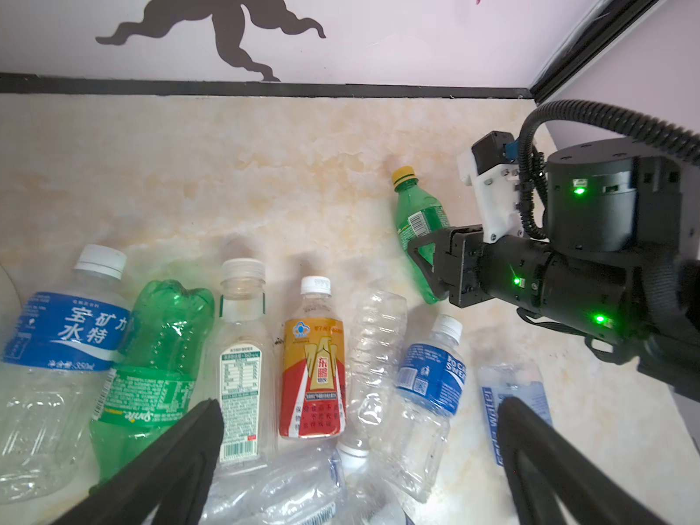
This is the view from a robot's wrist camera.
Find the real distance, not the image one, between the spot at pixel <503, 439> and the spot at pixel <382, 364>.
204 millimetres
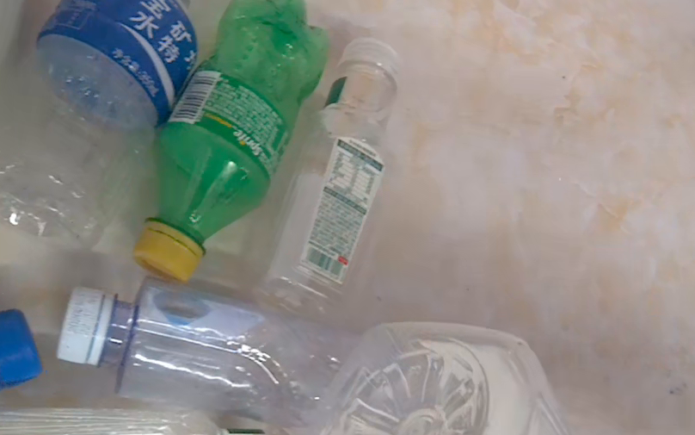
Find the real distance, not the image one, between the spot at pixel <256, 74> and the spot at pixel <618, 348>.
353 millimetres
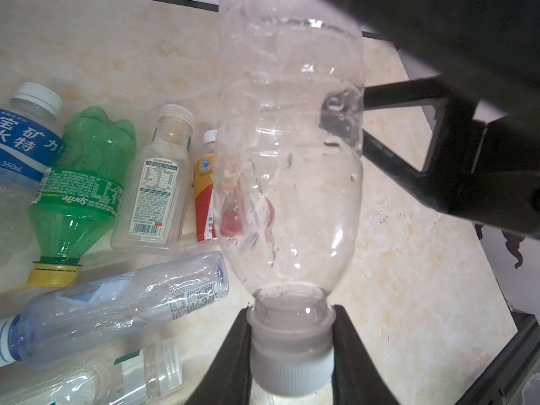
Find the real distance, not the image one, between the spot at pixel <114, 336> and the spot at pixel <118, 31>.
361 millimetres
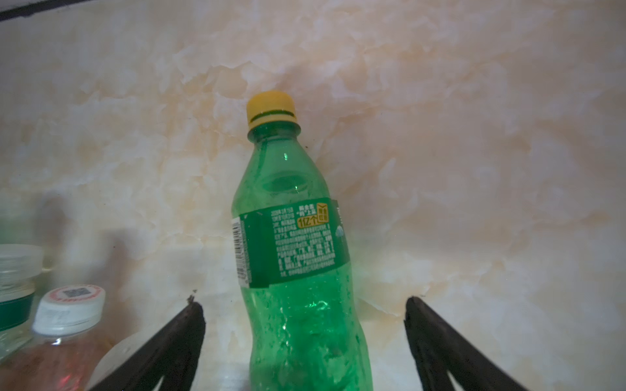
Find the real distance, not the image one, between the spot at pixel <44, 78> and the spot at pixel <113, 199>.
143 millimetres
